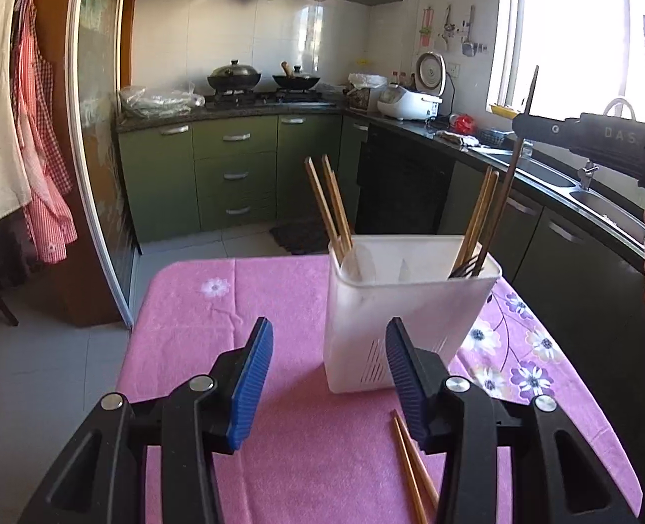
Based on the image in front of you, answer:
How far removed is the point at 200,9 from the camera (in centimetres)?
136.2

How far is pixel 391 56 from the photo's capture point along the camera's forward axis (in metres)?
1.782

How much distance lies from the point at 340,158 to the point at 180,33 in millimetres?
1375

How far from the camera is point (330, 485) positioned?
22.1cm

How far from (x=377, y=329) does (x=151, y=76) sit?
82.41 inches

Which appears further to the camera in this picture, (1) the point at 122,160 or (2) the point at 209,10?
(2) the point at 209,10

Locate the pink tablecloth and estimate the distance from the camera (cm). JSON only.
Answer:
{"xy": [231, 323], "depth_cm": 37.5}

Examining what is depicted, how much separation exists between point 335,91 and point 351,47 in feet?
1.558

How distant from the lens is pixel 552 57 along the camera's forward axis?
3.196 feet

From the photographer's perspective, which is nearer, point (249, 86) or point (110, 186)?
point (110, 186)

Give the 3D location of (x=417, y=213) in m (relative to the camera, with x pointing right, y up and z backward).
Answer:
(0.411, 0.208, -1.283)

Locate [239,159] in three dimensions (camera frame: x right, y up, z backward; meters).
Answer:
(-0.458, 0.559, -1.586)

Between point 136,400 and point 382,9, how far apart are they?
256.2 cm

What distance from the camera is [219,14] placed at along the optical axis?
4.716ft

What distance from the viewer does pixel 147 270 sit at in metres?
1.536

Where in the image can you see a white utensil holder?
(406, 313)

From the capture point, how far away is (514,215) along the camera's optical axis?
2.778ft

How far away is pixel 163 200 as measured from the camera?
4.990 feet

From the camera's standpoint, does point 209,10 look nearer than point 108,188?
No
